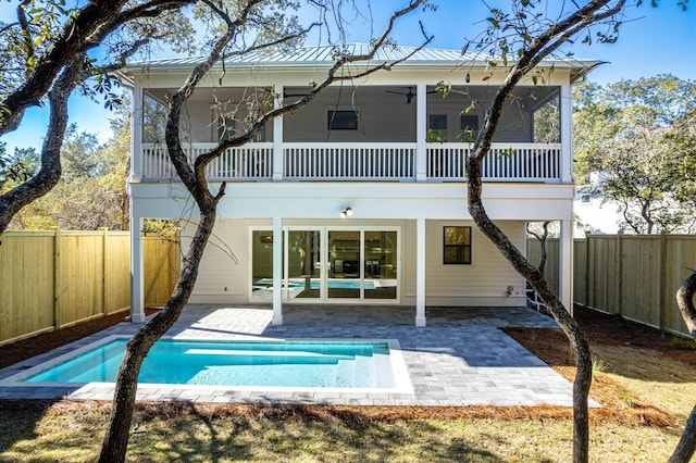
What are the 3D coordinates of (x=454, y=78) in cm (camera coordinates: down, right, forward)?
(-345, 239, 896)

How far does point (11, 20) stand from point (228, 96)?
5.92m

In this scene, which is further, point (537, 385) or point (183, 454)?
point (537, 385)

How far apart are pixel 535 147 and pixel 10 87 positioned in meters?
9.33

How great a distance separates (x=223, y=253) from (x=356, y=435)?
28.7 feet

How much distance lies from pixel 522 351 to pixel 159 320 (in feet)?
20.3

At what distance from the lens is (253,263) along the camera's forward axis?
39.1ft

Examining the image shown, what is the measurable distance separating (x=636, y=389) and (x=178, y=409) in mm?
5849

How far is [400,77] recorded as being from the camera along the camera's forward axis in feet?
28.9

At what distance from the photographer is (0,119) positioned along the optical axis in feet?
10.1

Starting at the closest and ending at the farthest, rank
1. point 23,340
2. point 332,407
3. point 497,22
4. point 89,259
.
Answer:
point 497,22 → point 332,407 → point 23,340 → point 89,259

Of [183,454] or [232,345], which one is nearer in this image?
[183,454]

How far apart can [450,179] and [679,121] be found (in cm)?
591

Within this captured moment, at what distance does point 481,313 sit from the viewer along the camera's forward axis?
1056 cm

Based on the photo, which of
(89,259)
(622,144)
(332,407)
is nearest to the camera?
(332,407)

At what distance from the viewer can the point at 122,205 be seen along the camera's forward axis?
1692cm

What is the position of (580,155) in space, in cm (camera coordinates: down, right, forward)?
(-238, 732, 1252)

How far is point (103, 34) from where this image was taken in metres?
3.93

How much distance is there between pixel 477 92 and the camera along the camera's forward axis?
1041cm

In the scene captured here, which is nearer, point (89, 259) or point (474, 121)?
point (89, 259)

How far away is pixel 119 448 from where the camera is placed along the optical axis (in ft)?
9.77

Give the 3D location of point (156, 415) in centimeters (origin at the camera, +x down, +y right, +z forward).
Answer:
(208, -217, 449)

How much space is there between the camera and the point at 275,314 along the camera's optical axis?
9.08 metres
